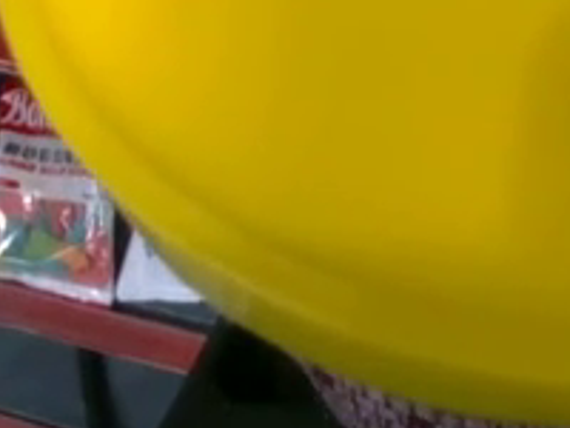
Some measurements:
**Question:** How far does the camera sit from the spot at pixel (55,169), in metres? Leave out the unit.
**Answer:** 0.748

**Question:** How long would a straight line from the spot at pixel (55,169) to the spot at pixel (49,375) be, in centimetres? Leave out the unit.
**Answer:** 46.8

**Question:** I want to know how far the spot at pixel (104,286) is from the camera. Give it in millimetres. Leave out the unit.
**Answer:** 731

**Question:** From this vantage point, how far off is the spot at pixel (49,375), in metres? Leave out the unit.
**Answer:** 1.153

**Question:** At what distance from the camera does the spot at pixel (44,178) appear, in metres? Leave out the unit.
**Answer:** 0.748

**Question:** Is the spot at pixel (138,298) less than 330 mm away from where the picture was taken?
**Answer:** no

